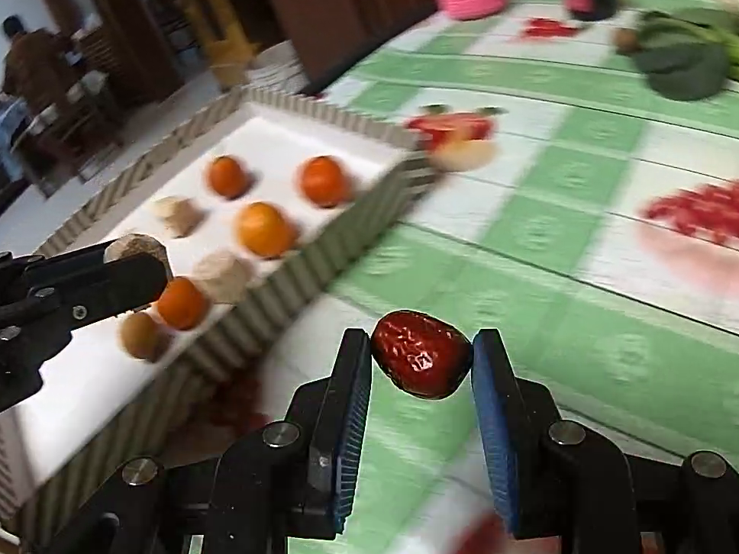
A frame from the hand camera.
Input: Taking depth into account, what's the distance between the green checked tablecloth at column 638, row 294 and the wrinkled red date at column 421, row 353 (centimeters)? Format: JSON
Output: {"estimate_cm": 12.9}
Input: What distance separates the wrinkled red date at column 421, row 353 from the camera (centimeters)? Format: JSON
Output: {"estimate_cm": 11.2}
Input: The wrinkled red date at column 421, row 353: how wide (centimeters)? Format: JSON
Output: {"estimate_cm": 2.6}
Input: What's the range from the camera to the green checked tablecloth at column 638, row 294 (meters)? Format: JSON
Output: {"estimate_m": 0.194}
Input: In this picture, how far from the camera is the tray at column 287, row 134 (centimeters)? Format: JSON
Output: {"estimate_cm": 37.4}
